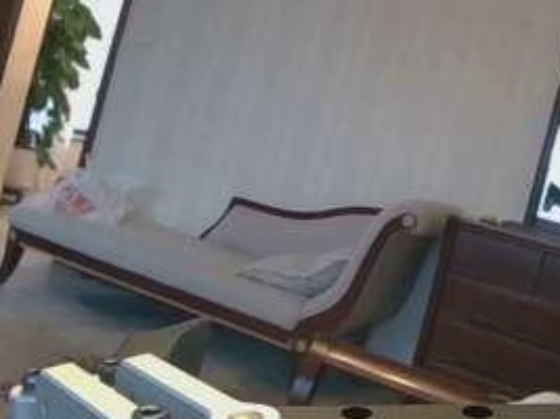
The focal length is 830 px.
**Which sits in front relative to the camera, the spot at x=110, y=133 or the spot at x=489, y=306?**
the spot at x=489, y=306

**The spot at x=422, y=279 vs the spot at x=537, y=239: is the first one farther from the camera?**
yep

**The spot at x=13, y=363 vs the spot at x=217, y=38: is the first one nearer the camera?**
yep

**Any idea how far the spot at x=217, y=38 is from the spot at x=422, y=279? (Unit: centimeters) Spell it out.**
one hundred sixty-seven centimetres

